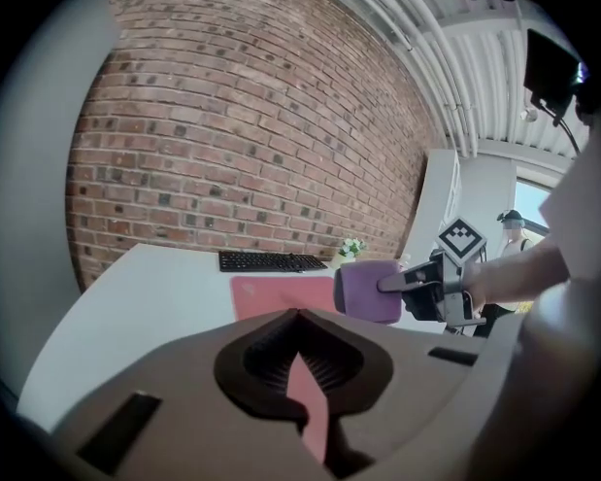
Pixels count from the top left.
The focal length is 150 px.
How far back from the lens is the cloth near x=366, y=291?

Approx. 26.2 cm

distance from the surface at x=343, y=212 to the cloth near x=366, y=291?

Approx. 59.1 cm

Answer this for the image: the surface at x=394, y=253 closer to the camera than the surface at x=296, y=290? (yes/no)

No

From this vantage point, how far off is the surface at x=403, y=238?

Approx. 132.2 cm

